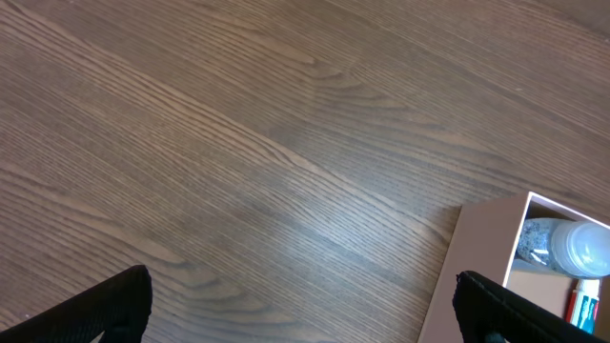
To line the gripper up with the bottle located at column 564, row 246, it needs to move 20.3 cm right.
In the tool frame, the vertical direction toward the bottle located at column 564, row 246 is down.
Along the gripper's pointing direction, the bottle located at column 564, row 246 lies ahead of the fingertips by 12.0 cm.
